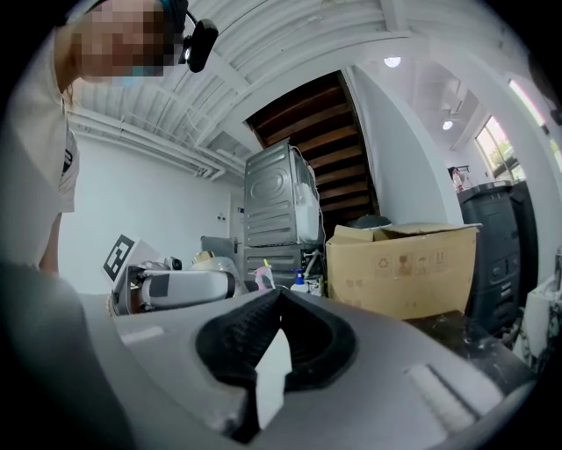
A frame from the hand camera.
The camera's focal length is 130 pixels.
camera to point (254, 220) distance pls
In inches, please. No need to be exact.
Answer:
~40 in
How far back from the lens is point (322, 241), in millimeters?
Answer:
~1067 mm
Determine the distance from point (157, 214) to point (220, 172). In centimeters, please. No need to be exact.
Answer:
~126 cm
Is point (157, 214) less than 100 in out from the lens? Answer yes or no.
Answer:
Yes
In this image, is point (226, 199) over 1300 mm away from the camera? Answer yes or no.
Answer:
Yes
